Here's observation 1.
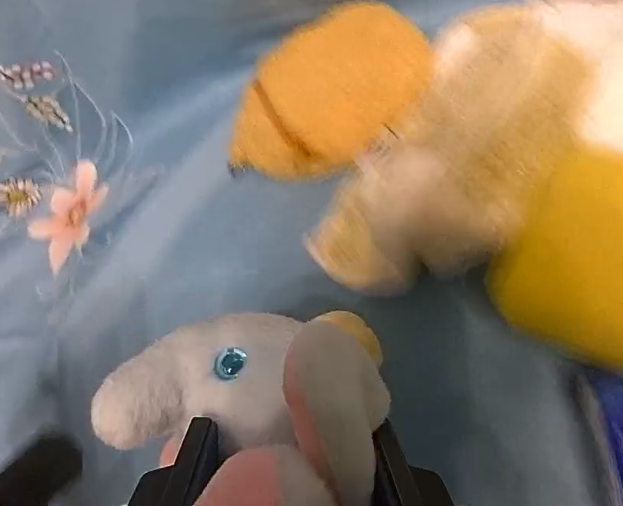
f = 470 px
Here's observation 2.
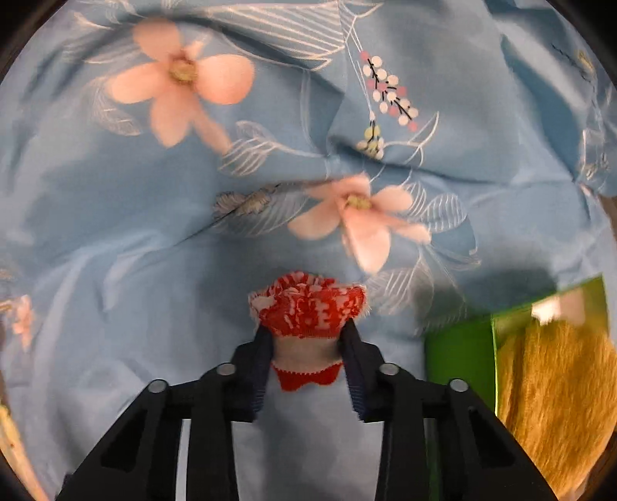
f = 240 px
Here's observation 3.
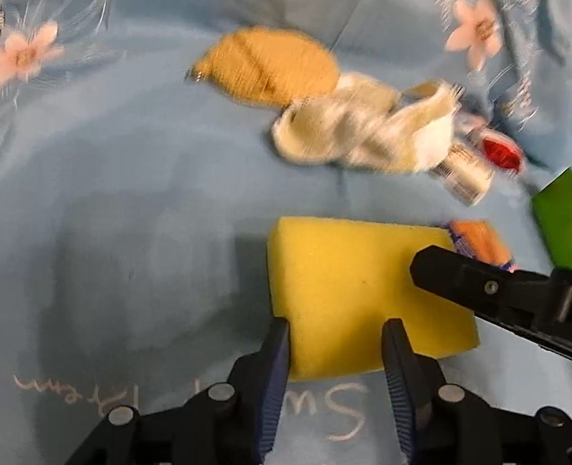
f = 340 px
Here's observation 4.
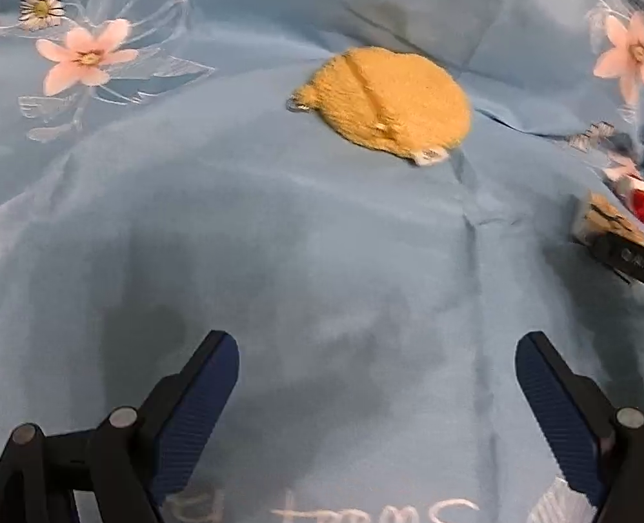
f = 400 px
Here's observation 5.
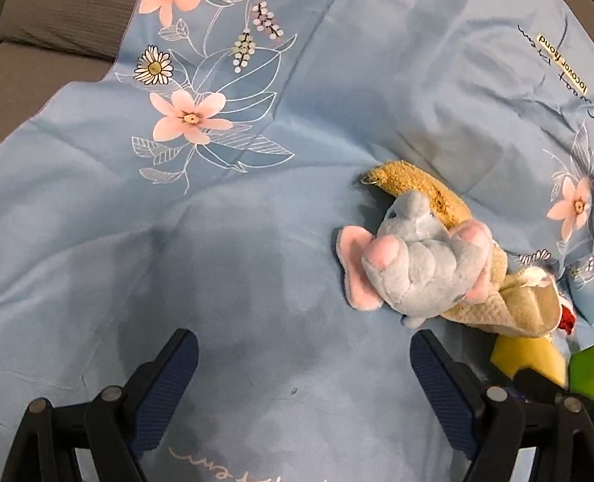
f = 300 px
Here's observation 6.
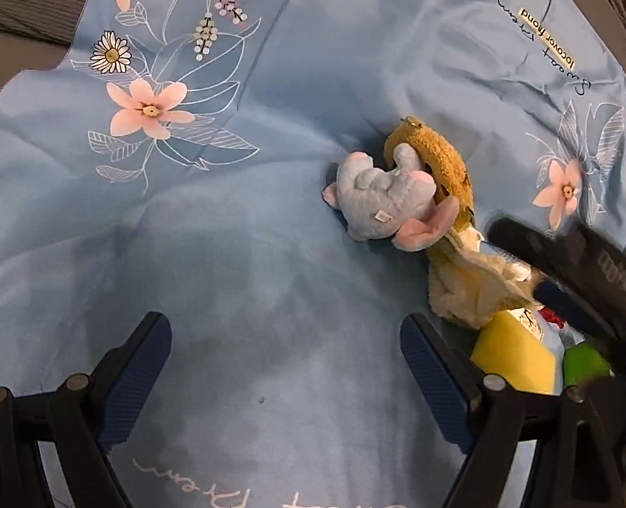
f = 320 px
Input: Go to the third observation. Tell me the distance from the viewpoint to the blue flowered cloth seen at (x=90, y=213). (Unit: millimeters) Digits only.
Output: 175
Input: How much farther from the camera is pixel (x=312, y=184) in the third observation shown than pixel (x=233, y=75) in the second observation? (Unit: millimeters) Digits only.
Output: 150
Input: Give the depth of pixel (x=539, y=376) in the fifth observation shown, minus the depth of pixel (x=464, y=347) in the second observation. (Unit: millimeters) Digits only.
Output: 23
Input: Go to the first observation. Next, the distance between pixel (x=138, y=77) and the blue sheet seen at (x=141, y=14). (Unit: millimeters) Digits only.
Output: 61
